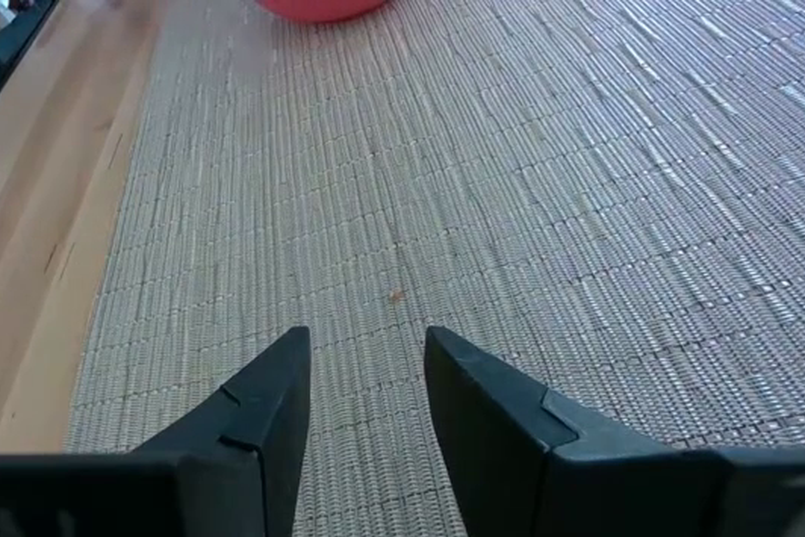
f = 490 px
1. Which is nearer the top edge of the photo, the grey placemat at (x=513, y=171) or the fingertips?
the grey placemat at (x=513, y=171)
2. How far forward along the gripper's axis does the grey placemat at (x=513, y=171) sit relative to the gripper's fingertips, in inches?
4 in
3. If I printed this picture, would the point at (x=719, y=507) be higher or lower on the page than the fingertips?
lower
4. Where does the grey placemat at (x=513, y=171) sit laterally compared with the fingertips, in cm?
right: 6 cm
